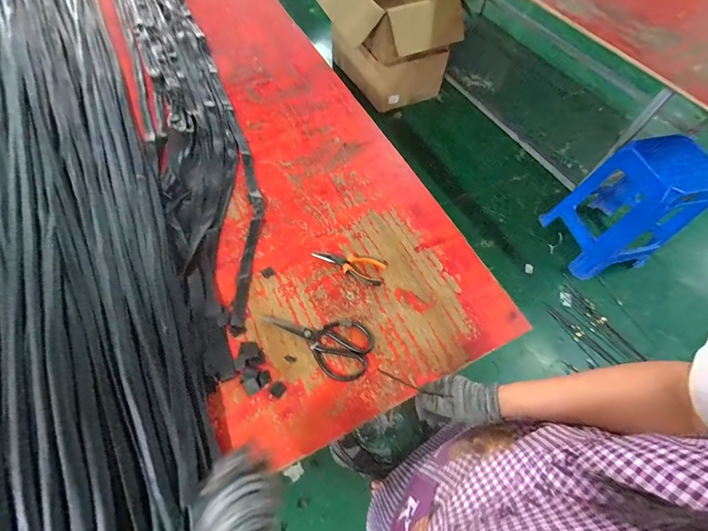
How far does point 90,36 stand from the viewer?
1.171 metres

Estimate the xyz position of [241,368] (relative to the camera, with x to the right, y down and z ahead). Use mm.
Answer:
(-211, 192, 631)

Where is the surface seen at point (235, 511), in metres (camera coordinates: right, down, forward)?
(-0.122, 0.255, 0.349)

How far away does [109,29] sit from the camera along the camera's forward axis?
1215 mm

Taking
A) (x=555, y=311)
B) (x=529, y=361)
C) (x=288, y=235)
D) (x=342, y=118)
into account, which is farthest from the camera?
(x=555, y=311)

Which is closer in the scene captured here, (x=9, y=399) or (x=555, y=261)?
(x=9, y=399)

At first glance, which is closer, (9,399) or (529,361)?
(9,399)

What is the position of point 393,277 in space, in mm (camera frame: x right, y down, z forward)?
(88, 27, 747)

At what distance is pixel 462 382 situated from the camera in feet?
1.624

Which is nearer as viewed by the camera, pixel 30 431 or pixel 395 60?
pixel 30 431

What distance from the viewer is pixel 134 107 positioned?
3.255 ft

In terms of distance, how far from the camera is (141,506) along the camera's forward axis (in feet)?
1.589

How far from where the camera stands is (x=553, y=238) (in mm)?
1735

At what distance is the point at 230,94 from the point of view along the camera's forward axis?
103.4 centimetres

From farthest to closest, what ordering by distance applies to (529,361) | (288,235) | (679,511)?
(529,361), (288,235), (679,511)

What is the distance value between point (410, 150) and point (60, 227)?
2043mm

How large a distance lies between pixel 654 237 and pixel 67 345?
6.909 feet

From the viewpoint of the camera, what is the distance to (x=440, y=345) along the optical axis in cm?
68.1

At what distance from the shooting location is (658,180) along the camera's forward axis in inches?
51.94

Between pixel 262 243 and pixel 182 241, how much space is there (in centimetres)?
17.2

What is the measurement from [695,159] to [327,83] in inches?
56.59

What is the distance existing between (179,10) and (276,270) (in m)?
1.219

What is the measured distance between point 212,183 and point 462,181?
1577 millimetres
